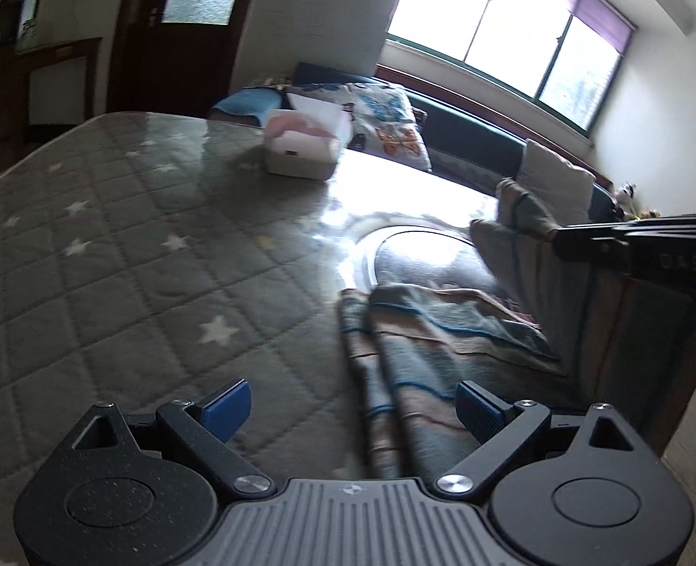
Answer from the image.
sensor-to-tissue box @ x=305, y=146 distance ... 0.391 metres.
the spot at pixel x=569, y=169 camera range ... 1.752 metres.
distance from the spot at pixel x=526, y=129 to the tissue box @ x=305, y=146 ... 2.397 metres.
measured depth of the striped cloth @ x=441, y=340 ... 0.231 metres.
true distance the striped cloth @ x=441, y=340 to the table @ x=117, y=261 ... 0.245 metres.
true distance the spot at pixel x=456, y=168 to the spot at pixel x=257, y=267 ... 1.826 metres.
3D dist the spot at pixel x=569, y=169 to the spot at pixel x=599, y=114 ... 1.410 metres.
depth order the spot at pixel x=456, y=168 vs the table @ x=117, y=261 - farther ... The spot at pixel x=456, y=168.
